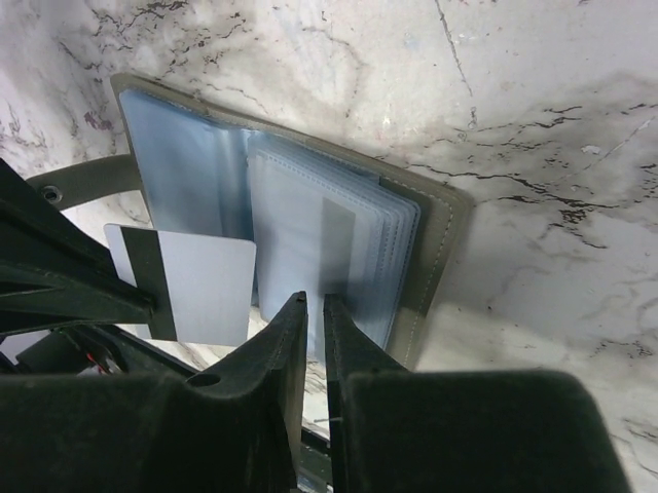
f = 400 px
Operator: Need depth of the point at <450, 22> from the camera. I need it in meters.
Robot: 0.096 meters
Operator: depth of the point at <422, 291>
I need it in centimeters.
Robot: 14.5 centimeters
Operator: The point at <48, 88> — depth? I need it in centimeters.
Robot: 22.1 centimeters
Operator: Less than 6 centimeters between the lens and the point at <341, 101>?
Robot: no
